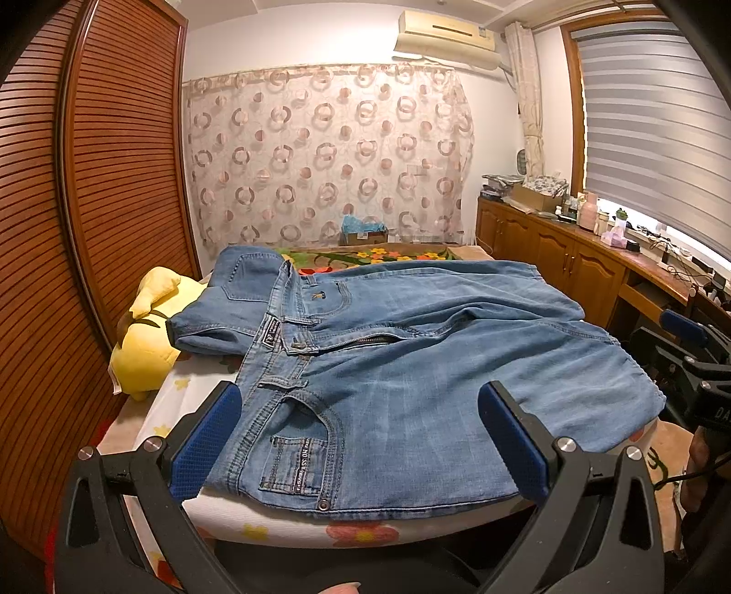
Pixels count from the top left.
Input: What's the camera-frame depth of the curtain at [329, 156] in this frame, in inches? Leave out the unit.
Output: 72.1
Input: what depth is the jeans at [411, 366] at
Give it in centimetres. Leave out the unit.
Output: 30.2
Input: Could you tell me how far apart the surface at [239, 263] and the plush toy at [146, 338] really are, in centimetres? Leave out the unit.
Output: 26.6
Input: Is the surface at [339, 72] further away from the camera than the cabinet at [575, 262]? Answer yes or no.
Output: Yes
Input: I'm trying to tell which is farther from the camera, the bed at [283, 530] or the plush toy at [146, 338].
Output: plush toy
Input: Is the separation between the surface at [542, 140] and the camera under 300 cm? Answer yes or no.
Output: Yes
